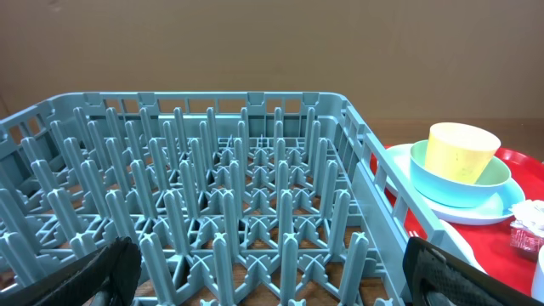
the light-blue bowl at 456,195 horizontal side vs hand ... Right
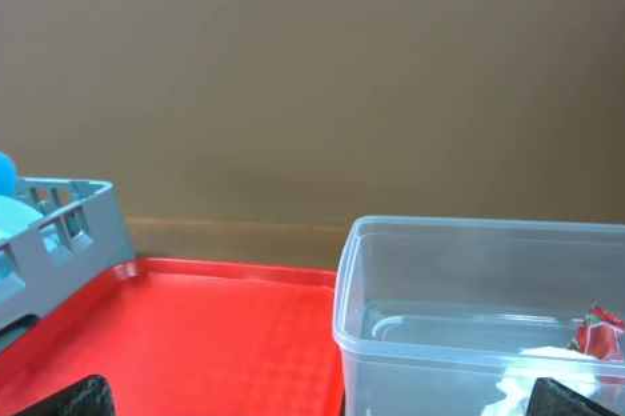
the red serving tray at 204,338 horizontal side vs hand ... Left
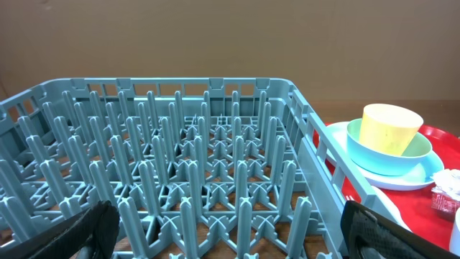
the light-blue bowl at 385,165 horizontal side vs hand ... Right
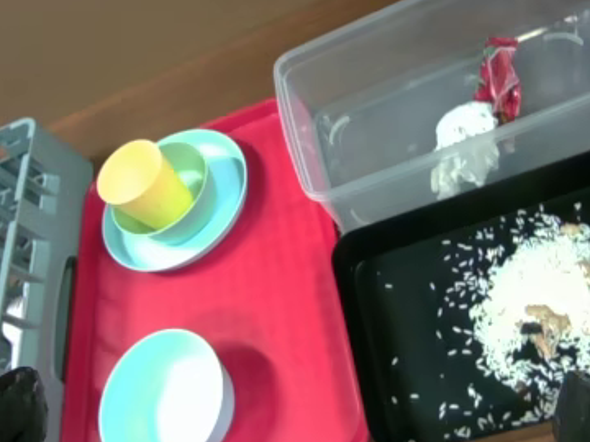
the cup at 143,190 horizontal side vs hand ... Left
